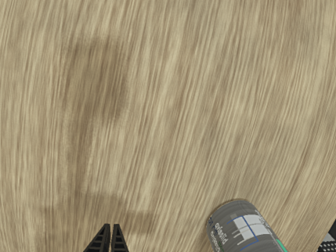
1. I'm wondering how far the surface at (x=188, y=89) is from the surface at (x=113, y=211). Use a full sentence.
Between the surface at (x=113, y=211) and the surface at (x=188, y=89), the distance is 12 cm.
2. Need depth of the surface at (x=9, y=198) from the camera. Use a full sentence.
From the viewpoint of this photo, the surface at (x=9, y=198) is 17 cm away.
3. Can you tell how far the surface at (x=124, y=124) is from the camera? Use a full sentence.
The image puts the surface at (x=124, y=124) at a depth of 17 cm.
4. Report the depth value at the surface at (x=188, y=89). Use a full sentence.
From the lens, the surface at (x=188, y=89) is about 17 cm away.
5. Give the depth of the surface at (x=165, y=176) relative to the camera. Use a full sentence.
In this image, the depth of the surface at (x=165, y=176) is roughly 18 cm.
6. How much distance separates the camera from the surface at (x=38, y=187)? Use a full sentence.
Measured from the camera, the surface at (x=38, y=187) is 17 cm away.
